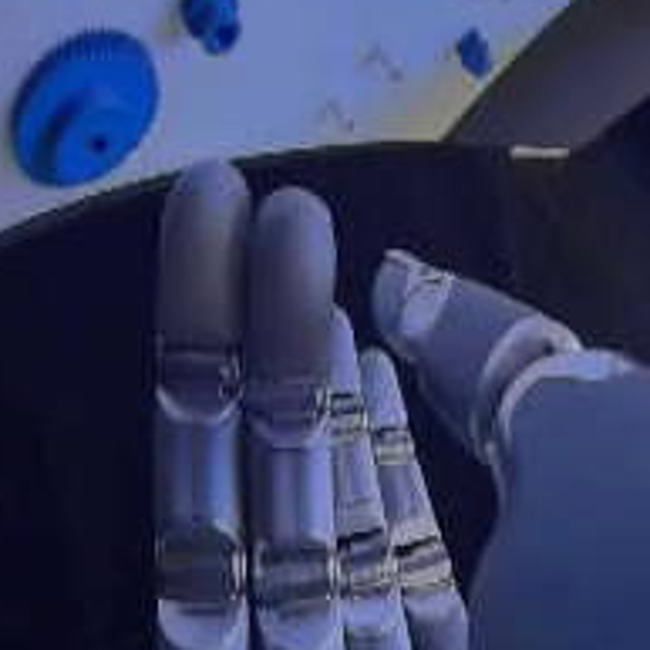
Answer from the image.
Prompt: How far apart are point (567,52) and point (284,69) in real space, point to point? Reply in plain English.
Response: ~11in

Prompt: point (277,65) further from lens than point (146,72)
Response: Yes

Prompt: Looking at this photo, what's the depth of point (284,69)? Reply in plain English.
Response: It's 9in away.

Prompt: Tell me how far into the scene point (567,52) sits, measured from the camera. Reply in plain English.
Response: Looks like 14in.

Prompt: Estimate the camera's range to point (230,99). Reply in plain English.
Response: Point (230,99) sits about 9in away.

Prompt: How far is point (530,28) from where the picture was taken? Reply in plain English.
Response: 12in.

